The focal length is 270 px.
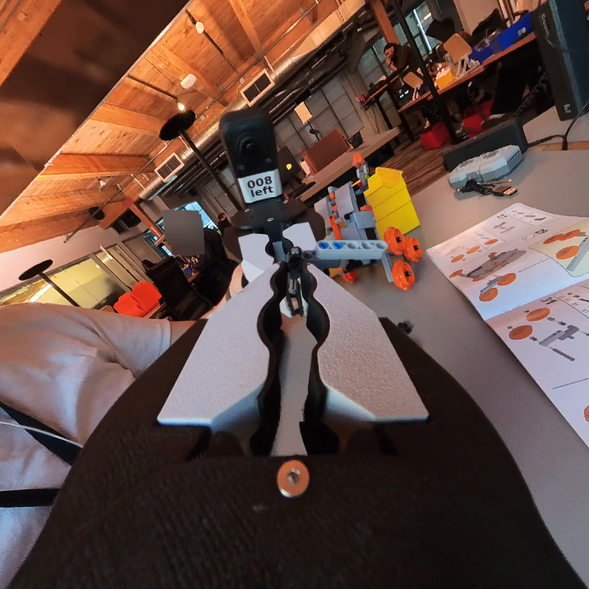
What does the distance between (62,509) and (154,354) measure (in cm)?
43.3

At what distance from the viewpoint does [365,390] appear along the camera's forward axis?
7.1 cm

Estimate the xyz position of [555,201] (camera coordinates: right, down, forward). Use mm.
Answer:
(308, -110, 314)

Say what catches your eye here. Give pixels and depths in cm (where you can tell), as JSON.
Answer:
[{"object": "dark axle", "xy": [294, 292]}, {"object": "grey holed beam", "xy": [351, 246], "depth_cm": 15.5}, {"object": "yellow bin", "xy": [392, 198], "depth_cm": 46.7}]

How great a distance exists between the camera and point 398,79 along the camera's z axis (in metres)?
4.76

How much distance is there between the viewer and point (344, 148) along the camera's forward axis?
267.8 cm

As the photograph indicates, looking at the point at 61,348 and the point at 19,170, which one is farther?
the point at 19,170

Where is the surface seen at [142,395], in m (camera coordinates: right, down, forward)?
(-0.038, 0.025, 0.071)

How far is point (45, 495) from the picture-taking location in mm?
256

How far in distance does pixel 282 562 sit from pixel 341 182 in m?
1.77

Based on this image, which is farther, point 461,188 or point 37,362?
point 461,188

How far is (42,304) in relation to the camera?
38.6cm

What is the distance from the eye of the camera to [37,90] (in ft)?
7.91

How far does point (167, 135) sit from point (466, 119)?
3.24 metres

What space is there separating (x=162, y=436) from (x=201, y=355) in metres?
0.02

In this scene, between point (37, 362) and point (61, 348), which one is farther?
point (61, 348)

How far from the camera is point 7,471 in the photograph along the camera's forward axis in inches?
10.14

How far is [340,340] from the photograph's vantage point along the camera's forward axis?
86 millimetres
